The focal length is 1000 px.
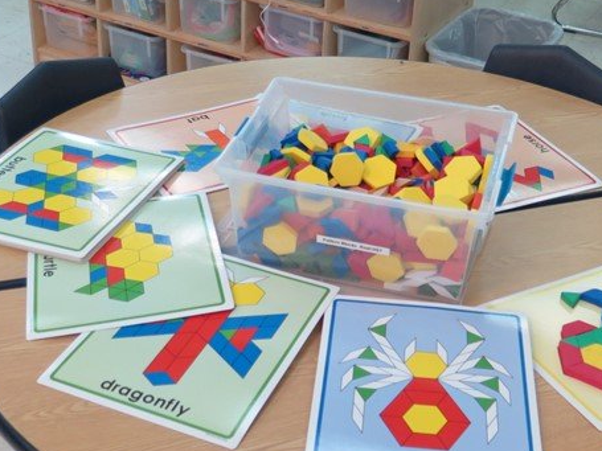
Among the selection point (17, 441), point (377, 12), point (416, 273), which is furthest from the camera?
point (377, 12)

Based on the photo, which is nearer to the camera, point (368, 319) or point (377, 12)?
point (368, 319)

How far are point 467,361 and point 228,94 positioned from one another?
1043 mm

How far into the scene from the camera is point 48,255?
177 cm

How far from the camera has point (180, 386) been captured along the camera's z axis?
58.6 inches

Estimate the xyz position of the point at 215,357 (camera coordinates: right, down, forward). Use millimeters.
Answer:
(-132, 203, 1542)

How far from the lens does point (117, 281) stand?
1.70 meters

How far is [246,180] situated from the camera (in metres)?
1.69

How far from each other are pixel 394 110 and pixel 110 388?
0.92 metres

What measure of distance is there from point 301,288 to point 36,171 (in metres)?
0.65

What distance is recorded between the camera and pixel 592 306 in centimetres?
168

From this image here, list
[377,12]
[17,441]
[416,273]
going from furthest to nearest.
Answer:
[377,12] > [416,273] > [17,441]

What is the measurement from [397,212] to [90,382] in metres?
0.55

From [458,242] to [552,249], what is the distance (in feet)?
0.97

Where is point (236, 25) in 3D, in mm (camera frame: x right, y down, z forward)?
(-238, -735, 3653)

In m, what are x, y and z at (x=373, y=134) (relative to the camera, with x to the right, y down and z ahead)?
(0.14, -0.17, 1.90)

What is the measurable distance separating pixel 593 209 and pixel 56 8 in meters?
2.70

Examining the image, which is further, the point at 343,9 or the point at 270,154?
the point at 343,9

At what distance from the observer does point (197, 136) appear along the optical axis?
7.10 feet

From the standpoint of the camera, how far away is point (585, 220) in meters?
1.93

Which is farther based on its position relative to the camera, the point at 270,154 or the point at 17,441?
the point at 270,154

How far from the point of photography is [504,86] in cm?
243

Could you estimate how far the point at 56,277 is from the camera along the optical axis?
171 centimetres
